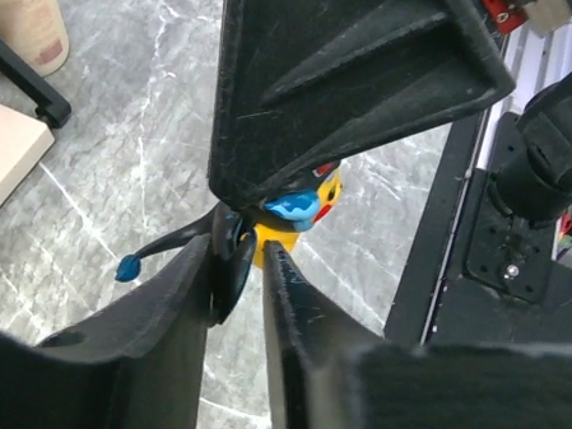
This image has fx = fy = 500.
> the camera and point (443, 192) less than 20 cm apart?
Nope.
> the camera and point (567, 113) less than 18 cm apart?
Nope.
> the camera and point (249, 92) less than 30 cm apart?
Yep.
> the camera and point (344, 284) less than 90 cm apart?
Yep.
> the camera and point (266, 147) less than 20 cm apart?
Yep.
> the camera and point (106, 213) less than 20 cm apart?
Nope.
